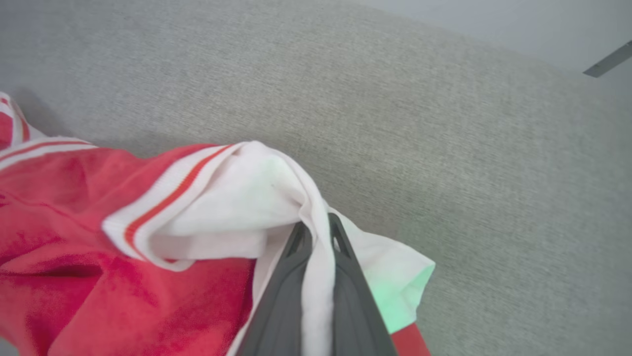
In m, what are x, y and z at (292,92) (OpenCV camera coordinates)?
(-0.017, -0.062, 0.178)

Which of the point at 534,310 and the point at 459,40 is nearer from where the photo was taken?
the point at 534,310

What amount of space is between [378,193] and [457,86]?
0.346ft

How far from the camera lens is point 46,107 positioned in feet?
0.581

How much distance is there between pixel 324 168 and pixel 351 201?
0.091 ft

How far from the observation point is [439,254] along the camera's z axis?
0.149m

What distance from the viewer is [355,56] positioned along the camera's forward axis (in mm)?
188

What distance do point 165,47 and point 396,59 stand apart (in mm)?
183

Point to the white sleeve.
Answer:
[232, 202]

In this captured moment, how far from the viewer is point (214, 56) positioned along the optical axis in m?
0.188

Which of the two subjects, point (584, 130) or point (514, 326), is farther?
point (584, 130)

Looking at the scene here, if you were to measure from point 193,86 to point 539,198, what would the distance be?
25.4 cm

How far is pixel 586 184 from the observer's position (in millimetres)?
162

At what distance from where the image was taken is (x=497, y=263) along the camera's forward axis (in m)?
0.148

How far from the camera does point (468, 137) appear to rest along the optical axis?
16.9 centimetres

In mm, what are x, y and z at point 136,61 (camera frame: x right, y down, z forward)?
(-140, -92, 187)

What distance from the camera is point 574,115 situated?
0.584 ft
